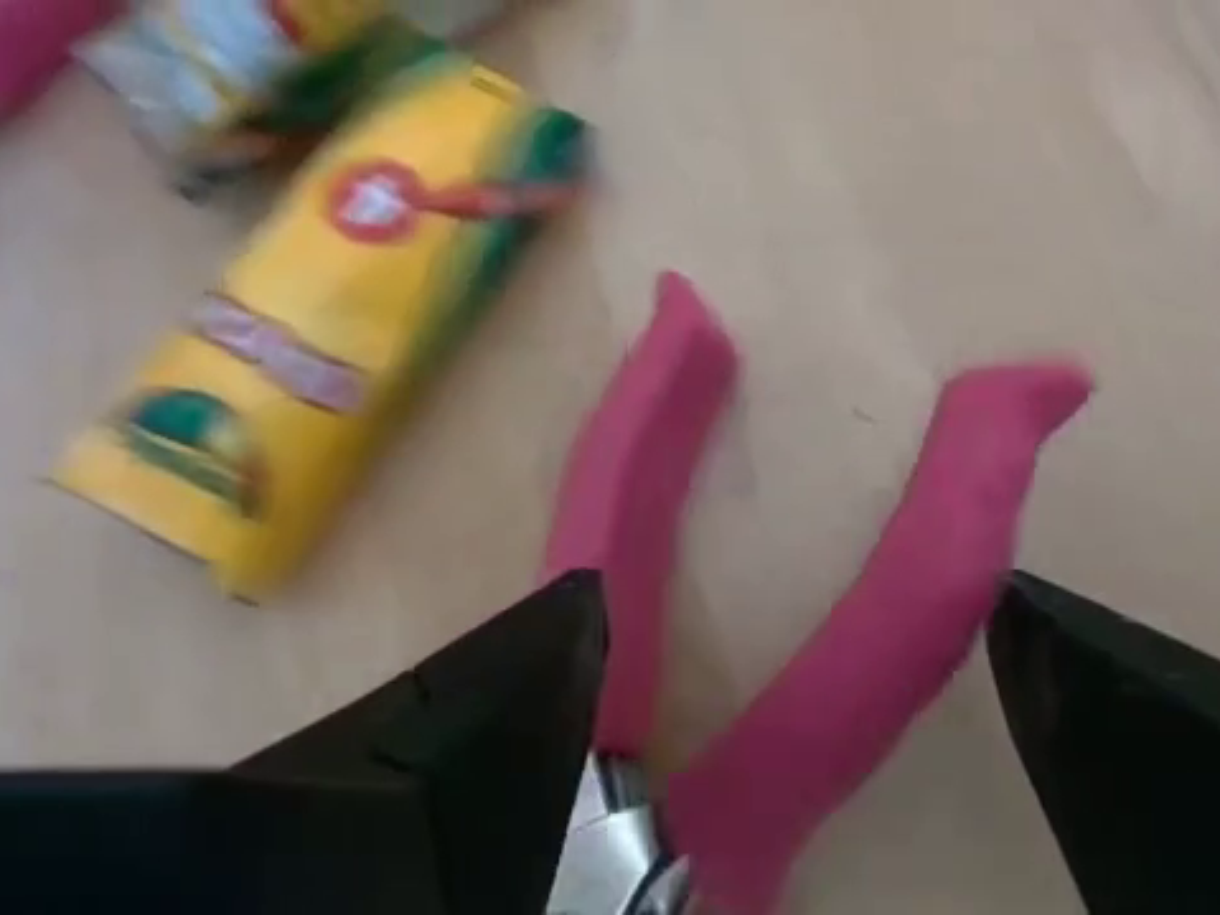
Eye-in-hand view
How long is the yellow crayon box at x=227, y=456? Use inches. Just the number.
3.3

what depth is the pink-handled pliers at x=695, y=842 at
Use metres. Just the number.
0.096

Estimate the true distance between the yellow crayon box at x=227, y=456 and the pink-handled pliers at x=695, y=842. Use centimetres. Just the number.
8.0

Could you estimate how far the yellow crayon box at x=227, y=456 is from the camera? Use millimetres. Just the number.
111

